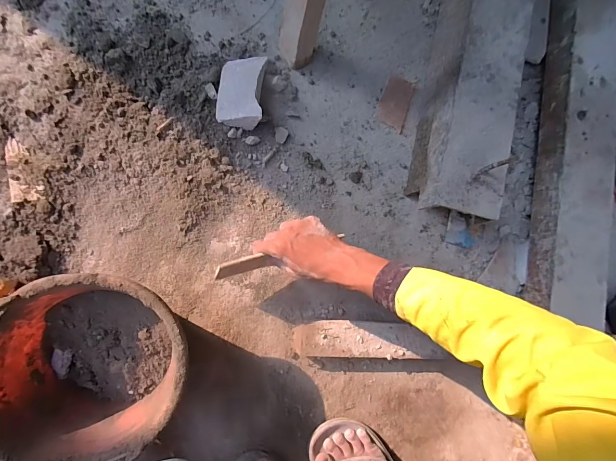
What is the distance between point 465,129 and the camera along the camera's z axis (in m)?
0.58

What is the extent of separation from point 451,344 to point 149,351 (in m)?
0.39

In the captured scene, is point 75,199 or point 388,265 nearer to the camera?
point 388,265

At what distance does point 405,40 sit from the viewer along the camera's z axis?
699 millimetres

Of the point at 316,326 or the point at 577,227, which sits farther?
the point at 577,227

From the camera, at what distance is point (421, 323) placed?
35.8cm

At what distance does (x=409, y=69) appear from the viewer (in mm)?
696

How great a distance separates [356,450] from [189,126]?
25.28 inches

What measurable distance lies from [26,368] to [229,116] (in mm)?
481

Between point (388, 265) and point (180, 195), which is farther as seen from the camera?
point (180, 195)

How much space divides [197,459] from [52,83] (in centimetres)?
68.5

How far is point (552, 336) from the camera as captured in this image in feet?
0.93

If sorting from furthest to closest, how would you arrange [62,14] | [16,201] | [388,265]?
[62,14]
[16,201]
[388,265]

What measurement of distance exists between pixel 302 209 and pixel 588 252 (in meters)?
0.53

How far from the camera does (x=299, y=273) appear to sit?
43.8 cm

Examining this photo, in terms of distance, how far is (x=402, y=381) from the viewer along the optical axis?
0.63m

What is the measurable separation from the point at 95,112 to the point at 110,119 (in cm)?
2.9

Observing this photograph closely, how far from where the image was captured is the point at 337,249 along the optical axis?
1.393ft

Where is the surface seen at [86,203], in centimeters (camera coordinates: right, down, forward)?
(-37.4, -4.5, 52.1)

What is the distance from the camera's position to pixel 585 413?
0.766 feet

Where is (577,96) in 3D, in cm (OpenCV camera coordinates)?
(50.6, -25.2, 66.7)

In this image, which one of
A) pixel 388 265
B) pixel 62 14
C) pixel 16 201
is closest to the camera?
pixel 388 265

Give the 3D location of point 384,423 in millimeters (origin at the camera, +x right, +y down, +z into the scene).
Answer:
(142, 367, 614)
